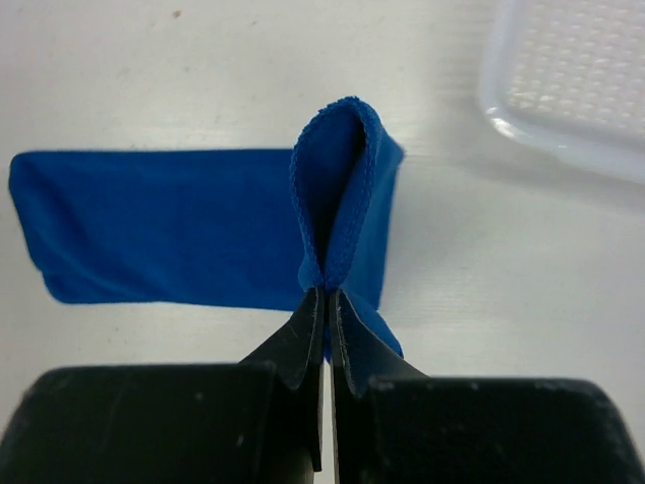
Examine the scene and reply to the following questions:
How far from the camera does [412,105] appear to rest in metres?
0.35

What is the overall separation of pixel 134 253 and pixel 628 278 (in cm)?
46.7

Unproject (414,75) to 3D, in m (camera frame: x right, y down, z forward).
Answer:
(0.080, -0.144, 0.347)

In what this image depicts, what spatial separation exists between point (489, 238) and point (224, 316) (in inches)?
10.50

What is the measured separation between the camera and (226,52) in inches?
14.22

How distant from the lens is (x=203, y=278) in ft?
1.29

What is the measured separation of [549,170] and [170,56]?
0.36 m

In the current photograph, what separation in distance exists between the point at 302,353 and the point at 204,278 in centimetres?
32.8

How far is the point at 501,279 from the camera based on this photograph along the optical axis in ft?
1.21

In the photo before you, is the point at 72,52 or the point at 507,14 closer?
the point at 507,14

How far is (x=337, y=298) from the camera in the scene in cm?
12.8

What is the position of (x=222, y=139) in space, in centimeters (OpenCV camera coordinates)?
(-9.3, -9.5, 37.4)

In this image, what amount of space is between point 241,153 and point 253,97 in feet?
0.17

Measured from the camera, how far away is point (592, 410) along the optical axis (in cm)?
3.1

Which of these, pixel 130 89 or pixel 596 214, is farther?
pixel 130 89

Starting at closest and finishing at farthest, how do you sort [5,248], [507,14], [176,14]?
[507,14] < [176,14] < [5,248]

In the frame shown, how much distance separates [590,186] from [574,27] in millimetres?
133

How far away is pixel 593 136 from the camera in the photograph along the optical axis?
1.110 ft

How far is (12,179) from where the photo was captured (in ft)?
1.31

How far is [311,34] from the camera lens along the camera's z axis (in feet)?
1.15

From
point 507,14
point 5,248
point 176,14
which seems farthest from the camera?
point 5,248

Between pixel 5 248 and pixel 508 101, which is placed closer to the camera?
pixel 508 101

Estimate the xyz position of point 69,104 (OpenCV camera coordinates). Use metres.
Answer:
(-0.241, -0.132, 0.385)
